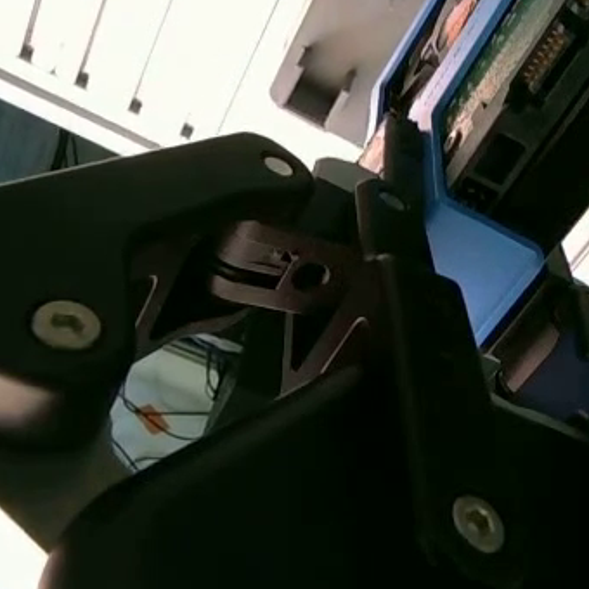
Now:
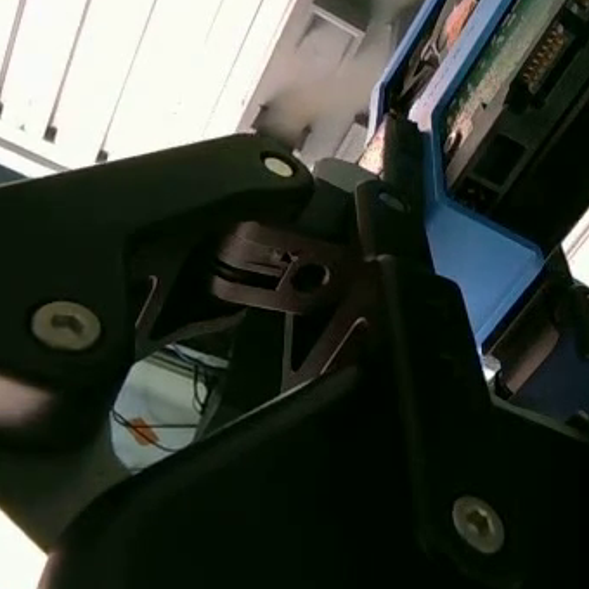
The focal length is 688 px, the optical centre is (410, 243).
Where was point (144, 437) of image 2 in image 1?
[155, 424]
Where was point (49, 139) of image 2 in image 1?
[81, 85]
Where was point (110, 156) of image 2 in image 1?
[143, 106]
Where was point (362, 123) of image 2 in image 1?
hidden
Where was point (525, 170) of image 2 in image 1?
moved
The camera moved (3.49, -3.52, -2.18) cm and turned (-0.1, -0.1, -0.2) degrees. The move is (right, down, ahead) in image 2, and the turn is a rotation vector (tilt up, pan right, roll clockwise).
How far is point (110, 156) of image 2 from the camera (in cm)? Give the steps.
Same point in image 1: (143, 106)
Lens distortion: small
Without the rotation = (143, 106) rotated by (0.1, 0.1, 0.2) degrees = (145, 104)
Parallax in y = 104 - 156 = -52 px
Pixels from centre = 104 - 243 = -139 px
Depth = (focal length * move down - pixels from centre * move ahead) / parallax = (688 * (-3.52) - (-139) * (-2.18)) / (-52) = (-2421.76 - 303.02) / (-52) = -2724.78 / (-52) = 52.4 cm
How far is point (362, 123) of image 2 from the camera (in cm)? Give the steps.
Same point in image 1: hidden, so can't triangulate
Depth ~ 48.6 cm
